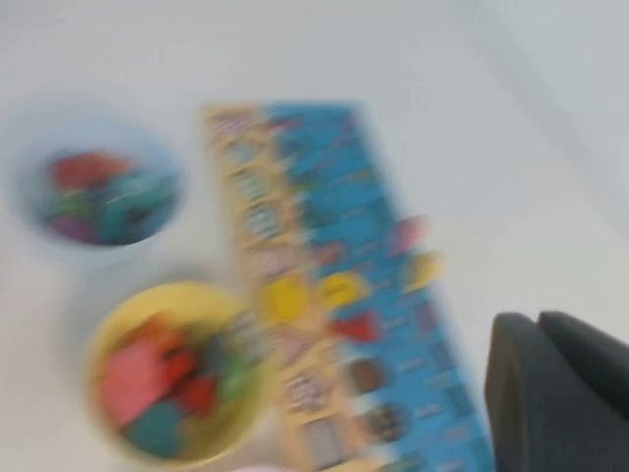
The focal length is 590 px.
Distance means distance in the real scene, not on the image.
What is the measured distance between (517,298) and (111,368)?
14.18 inches

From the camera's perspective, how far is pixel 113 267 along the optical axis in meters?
0.445

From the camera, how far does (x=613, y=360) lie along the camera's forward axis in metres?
0.092

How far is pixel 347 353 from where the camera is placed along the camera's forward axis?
0.463 metres

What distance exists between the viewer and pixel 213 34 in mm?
615

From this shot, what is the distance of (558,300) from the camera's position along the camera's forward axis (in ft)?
1.849

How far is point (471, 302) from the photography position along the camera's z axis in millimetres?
529

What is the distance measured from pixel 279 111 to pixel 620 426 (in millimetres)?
539

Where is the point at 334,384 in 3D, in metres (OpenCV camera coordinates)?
(0.021, 0.107, 0.446)

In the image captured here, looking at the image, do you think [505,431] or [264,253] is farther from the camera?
[264,253]

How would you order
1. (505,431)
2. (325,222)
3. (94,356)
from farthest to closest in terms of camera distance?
(325,222) > (94,356) > (505,431)

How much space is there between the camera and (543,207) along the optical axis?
62.8 cm

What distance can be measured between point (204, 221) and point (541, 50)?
501 millimetres

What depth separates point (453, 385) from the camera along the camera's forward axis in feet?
1.566

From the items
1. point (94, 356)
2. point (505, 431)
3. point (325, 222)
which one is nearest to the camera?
point (505, 431)

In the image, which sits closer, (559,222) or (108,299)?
(108,299)

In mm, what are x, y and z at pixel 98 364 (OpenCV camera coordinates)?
(-133, 78, 382)

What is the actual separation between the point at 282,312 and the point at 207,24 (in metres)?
0.333

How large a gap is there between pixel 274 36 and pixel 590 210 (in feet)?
1.276

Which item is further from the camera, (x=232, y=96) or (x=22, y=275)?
(x=232, y=96)

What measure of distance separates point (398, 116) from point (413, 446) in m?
0.347

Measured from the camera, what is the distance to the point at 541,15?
73.3cm

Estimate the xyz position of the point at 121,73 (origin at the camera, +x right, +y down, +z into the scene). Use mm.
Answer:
(-170, -156, 550)
